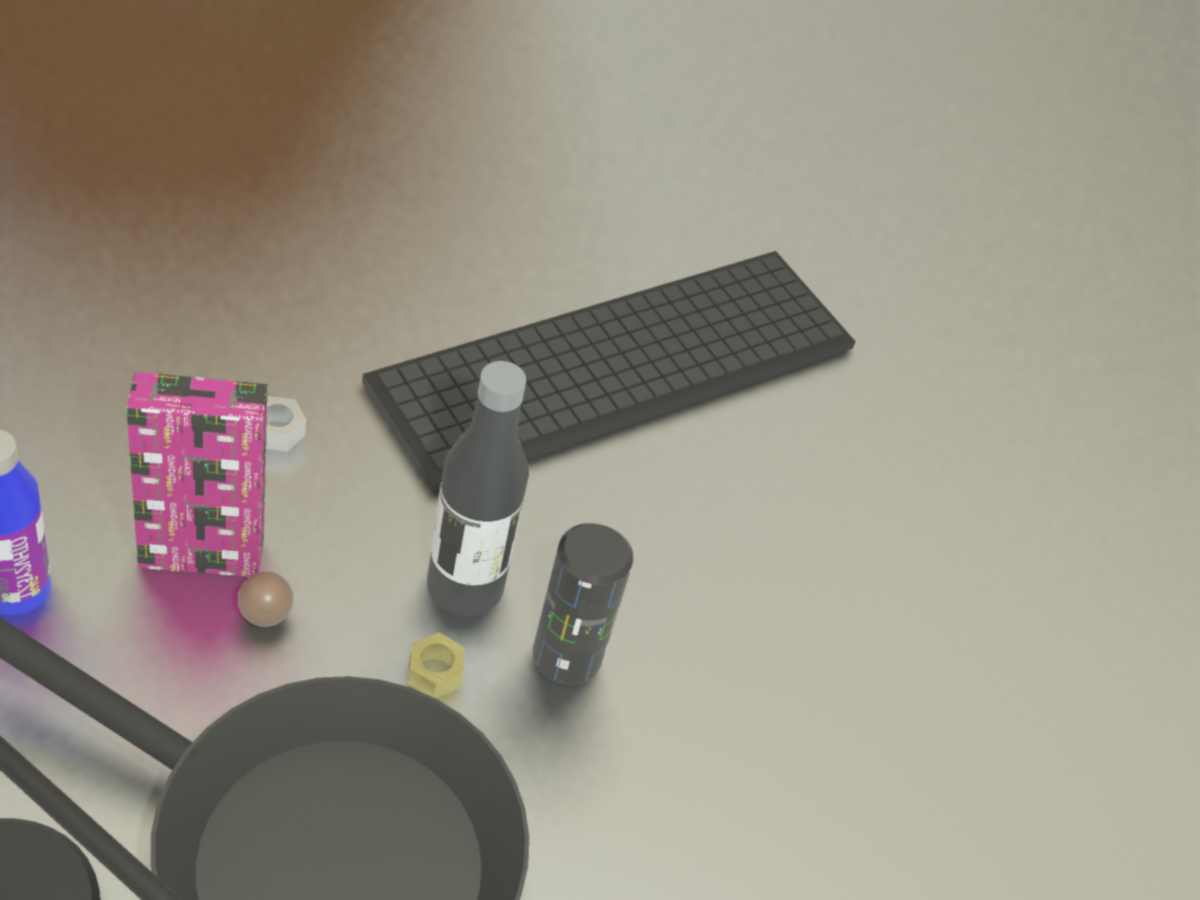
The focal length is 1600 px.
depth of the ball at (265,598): 114.5 cm
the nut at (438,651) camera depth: 117.2 cm
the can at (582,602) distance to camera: 110.3 cm
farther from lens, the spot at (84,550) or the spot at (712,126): the spot at (712,126)
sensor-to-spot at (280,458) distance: 127.7 cm
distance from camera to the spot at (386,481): 128.1 cm
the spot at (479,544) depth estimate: 114.3 cm
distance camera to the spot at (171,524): 114.8 cm
